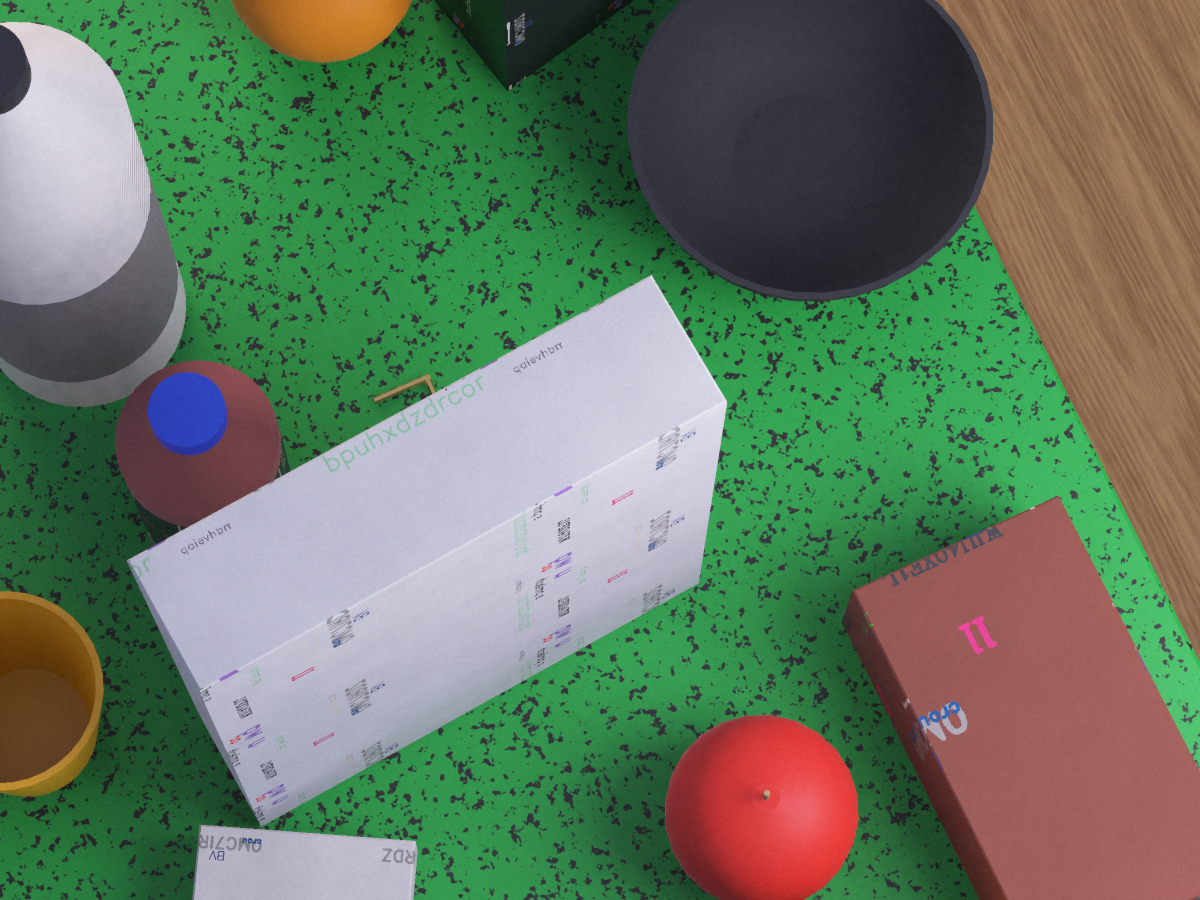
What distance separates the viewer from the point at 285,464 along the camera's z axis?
1.645 m

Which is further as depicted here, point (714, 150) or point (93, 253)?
point (714, 150)

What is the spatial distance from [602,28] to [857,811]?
1.211ft

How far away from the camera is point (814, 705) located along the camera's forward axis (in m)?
1.692

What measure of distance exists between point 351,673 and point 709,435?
0.164m

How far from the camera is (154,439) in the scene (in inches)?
62.24

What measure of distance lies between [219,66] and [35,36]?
0.272 meters

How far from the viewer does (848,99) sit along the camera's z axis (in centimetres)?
175.3

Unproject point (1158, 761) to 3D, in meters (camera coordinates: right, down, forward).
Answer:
(0.224, 0.125, 1.623)

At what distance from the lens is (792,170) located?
1746 mm

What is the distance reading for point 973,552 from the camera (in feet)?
5.391

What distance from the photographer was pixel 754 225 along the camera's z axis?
1738 mm

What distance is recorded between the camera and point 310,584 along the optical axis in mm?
1398

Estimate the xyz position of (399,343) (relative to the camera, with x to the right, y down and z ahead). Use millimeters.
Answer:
(-86, -46, 1729)

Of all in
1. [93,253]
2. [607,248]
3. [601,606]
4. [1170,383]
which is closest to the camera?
[93,253]

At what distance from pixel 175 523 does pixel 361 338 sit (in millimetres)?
155

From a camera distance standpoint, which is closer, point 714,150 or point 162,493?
point 162,493
